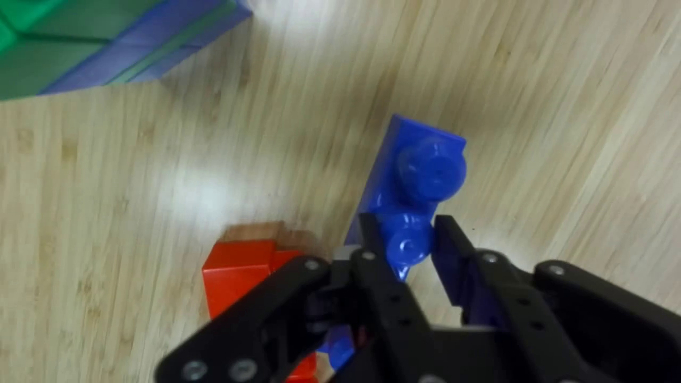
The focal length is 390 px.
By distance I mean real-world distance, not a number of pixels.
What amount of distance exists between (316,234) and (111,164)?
0.415 feet

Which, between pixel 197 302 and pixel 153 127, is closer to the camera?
pixel 153 127

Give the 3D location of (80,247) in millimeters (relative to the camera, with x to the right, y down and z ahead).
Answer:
(-163, 34, 245)

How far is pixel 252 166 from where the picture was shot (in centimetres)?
22.9

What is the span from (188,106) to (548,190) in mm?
217

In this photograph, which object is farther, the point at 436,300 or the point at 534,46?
the point at 436,300

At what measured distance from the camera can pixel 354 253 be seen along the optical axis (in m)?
0.13

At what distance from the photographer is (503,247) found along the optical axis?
0.25 metres

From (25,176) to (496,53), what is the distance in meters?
0.28

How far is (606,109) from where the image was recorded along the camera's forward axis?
8.74 inches

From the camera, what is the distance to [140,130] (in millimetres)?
220

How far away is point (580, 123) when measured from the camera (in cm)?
22.4

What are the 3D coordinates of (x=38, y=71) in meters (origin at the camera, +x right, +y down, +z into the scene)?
(-0.078, -0.032, 0.101)

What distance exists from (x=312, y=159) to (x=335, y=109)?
0.03 meters

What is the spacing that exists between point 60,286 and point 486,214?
278 mm

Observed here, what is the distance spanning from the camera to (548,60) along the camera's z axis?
21.2 cm

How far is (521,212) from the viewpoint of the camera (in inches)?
9.56

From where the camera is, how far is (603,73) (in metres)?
0.21

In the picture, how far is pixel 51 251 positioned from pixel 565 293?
281mm

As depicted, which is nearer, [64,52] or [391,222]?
[64,52]

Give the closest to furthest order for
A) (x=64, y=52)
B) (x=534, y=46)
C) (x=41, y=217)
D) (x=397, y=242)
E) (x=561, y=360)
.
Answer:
(x=561, y=360), (x=64, y=52), (x=397, y=242), (x=534, y=46), (x=41, y=217)

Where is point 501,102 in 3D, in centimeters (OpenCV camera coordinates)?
(9.0, -5.1, 21.9)

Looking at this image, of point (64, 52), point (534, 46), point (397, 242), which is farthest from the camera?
point (534, 46)
